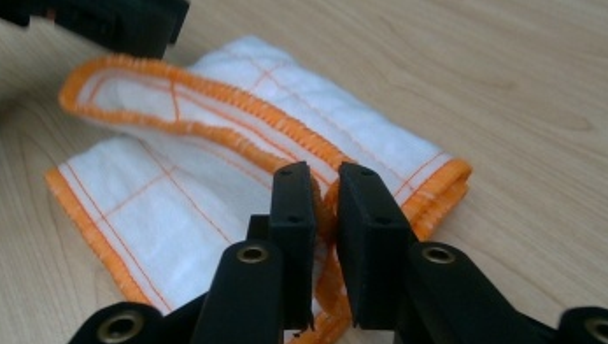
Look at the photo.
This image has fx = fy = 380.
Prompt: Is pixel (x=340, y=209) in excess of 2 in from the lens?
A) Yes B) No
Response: A

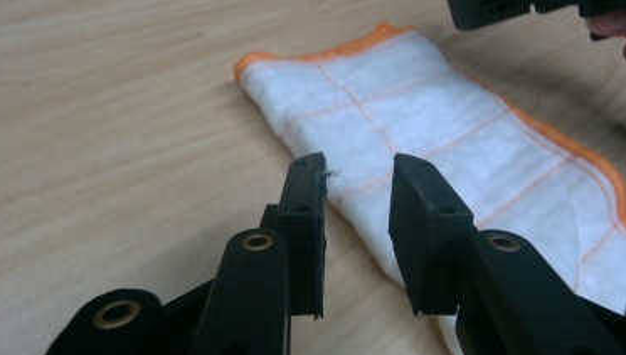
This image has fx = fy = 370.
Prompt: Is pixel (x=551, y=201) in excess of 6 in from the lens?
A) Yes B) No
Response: A

